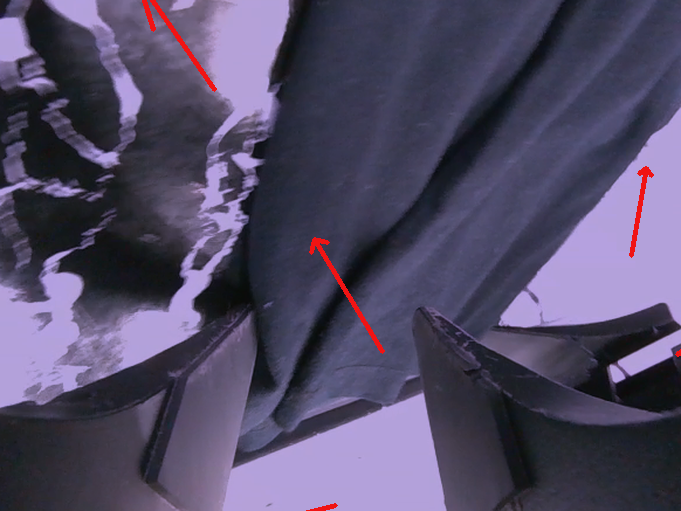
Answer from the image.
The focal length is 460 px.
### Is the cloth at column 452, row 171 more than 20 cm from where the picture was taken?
Nope

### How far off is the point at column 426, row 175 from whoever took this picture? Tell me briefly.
Roughly 14.7 cm.

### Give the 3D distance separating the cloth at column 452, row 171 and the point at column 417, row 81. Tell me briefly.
Best guess: 4.0 cm.

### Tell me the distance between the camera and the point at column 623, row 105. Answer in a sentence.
The camera is 17.9 cm from the point at column 623, row 105.

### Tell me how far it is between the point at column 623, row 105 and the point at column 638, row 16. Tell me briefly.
Best guess: 4.0 cm.

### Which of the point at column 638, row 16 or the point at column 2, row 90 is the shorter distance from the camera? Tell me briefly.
the point at column 2, row 90

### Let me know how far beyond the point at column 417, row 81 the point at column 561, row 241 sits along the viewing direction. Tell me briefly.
Approximately 12.6 cm.

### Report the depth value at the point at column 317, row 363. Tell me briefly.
About 17.7 cm from the camera.

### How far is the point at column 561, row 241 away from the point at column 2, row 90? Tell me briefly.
Best guess: 24.6 cm.

